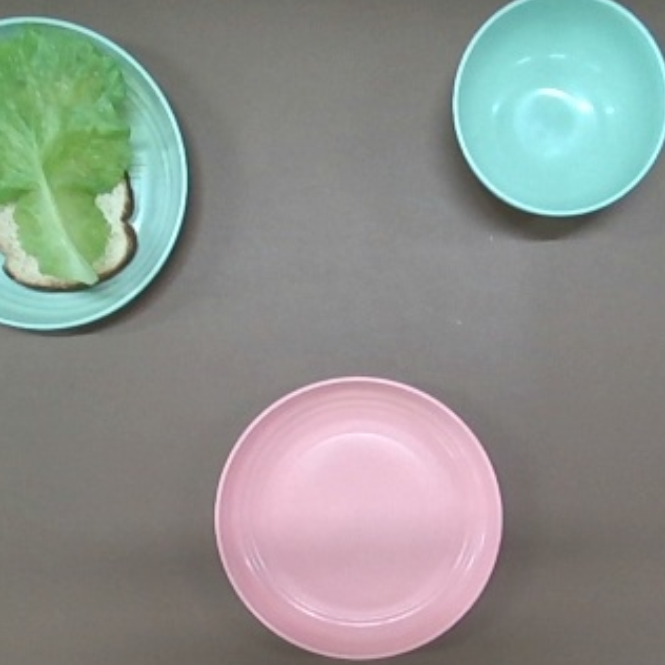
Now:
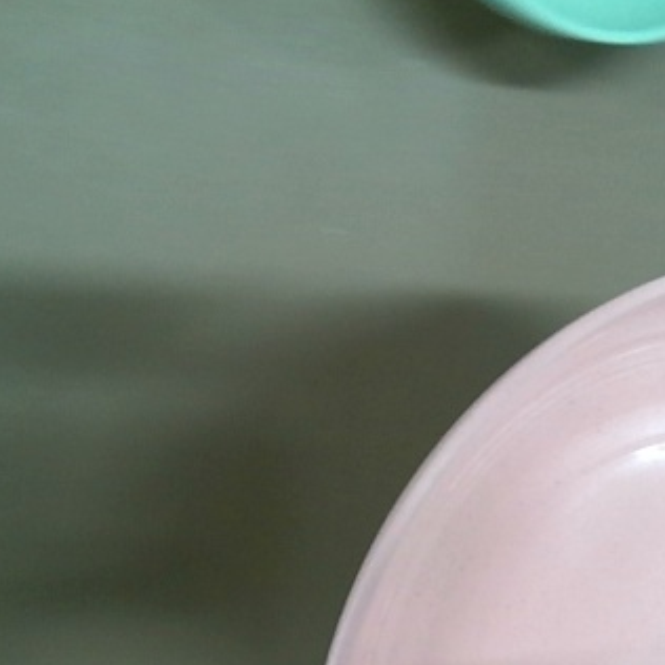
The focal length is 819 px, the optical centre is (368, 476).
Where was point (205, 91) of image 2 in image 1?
[393, 264]
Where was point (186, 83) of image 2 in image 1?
[384, 262]
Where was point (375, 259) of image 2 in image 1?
[483, 333]
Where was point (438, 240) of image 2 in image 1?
[516, 320]
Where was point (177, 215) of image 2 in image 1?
[383, 322]
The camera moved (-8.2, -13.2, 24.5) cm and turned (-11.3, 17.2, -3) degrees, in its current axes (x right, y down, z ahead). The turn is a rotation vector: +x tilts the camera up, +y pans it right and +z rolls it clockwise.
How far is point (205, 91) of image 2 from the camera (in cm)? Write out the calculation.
Match in image 1: (393, 264)
Lens distortion: small
Corrected for the turn = (393, 264) rotated by (11.3, -17.2, 3) degrees = (150, 62)
Disparity in x = 150 - 205 = -55 px
Pixels from centre = 150 - 368 = -218 px
Depth = (focal length × move right - pixels from centre × move ahead) / disparity = (819 × (-8.2) - (-218) × 24.5) / (-55) = (-6715.8 - (-5341)) / (-55) = -1374.8 / (-55) = 25.0 cm
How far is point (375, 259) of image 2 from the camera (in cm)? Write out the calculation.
Match in image 1: (483, 333)
Lens distortion: small
Corrected for the turn = (483, 333) rotated by (11.3, -17.2, 3) degrees = (246, 157)
Disparity in x = 246 - 375 = -129 px
Pixels from centre = 246 - 368 = -122 px
Depth = (focal length × move right - pixels from centre × move ahead) / disparity = (819 × (-8.2) - (-122) × 24.5) / (-129) = (-6715.8 - (-2989)) / (-129) = -3726.8 / (-129) = 28.9 cm
